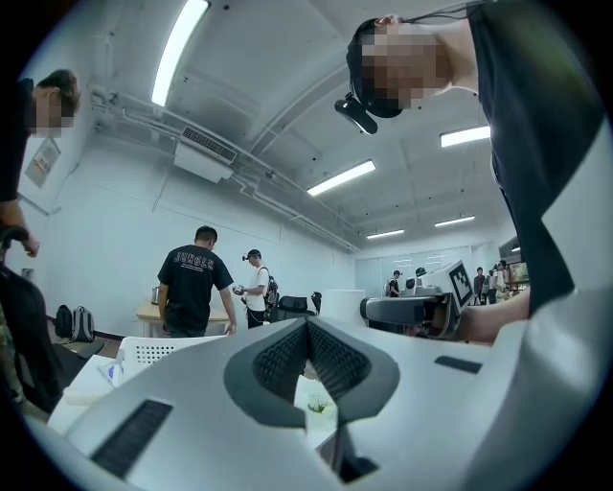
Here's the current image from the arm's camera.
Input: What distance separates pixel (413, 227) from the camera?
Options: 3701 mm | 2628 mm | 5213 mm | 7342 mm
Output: 5213 mm
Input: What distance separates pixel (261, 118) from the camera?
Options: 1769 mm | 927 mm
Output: 1769 mm
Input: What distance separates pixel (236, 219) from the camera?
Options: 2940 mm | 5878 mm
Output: 2940 mm
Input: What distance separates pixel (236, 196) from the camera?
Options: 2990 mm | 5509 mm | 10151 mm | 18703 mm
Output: 2990 mm
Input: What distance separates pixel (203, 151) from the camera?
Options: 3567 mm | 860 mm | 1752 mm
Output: 1752 mm
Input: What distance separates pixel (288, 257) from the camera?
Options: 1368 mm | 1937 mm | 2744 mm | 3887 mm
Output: 3887 mm
